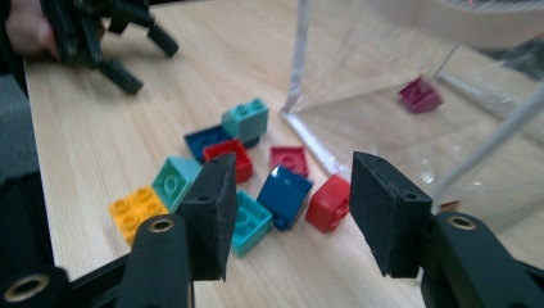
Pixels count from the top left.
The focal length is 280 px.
Operator: Q: distance between the dark blue brick located at (286, 195) and the dark red brick located at (421, 96)? In centimetres, please. Reply in plain English.
Robot: About 22.5 cm.
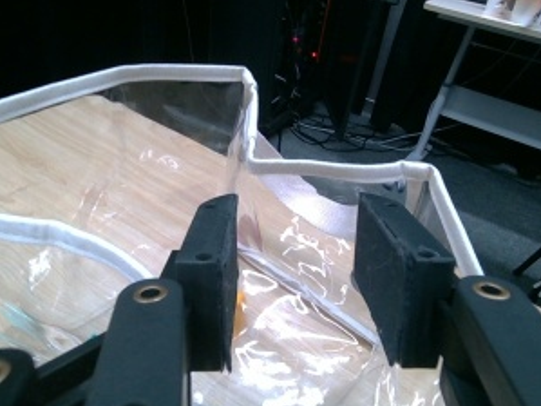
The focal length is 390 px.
Operator: Q: distance between the spot at (156, 303) and the spot at (500, 267)? In centimetres, please. Reply in plain English.
Robot: About 163.1 cm.
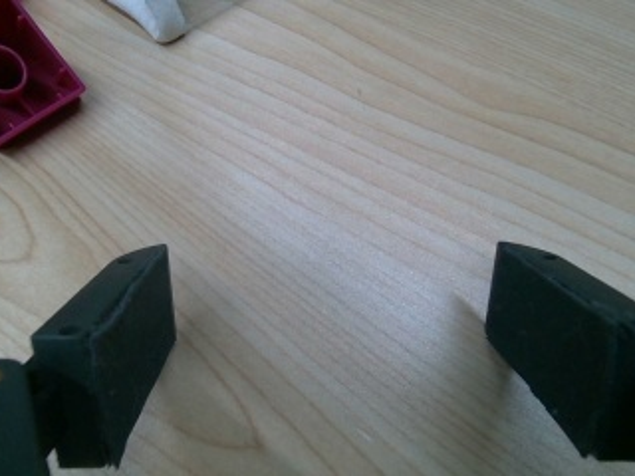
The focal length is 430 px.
Operator: Q: distance between the spot at (241, 112) and the spot at (427, 20)? In centimetres, please. Reply in plain English.
Robot: About 8.2 cm.
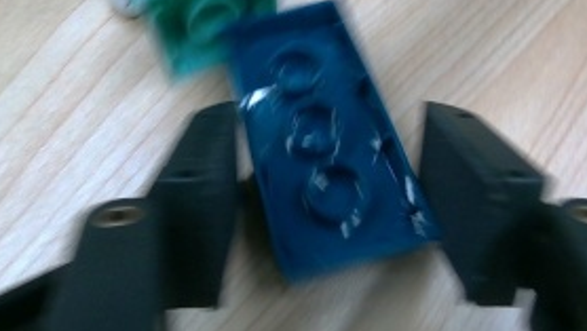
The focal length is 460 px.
Operator: Q: distance between the spot at (364, 154) and the dark blue brick located at (330, 167)? In centimetres, please. Reply in plain English.
Robot: About 0.8 cm.
